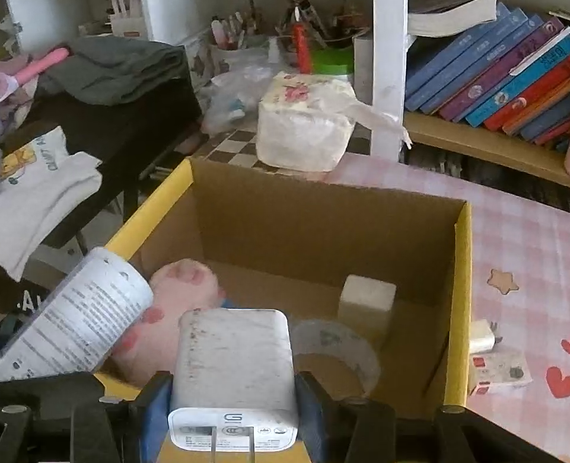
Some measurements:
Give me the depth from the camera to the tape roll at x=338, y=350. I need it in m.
0.337
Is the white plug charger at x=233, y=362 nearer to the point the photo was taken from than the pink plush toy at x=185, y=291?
yep
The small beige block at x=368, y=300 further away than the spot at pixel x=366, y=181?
nope
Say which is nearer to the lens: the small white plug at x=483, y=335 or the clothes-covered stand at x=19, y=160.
small white plug
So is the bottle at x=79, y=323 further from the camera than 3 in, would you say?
yep
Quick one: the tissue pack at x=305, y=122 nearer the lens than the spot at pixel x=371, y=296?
nope
